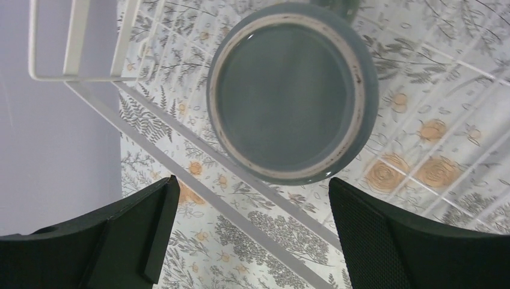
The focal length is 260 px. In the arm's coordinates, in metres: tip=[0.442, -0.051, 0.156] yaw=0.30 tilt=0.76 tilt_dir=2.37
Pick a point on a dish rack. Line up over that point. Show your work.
Dish rack: pixel (145, 15)
Going straight down, the gripper lands at: (309, 137)
Error right in the picture: about -0.221 m
Error up in the picture: about 0.145 m
Picture right, in the arm's axes = (cos(yaw), sin(yaw)) = (cos(0.30), sin(0.30)) = (0.955, 0.296)
Picture up, in the arm's axes = (-sin(yaw), cos(yaw)) = (-0.296, 0.955)
Move = error right * picture right + error up * picture up = -0.221 * (0.955, 0.296) + 0.145 * (-0.296, 0.955) = (-0.254, 0.073) m
New position = tip + move = (0.442, -0.051) + (-0.254, 0.073) = (0.188, 0.022) m
Length of the move = sqrt((-0.254)^2 + 0.073^2) = 0.264 m
Already lined up (within 0.02 m)? 0.264 >= 0.02, so no
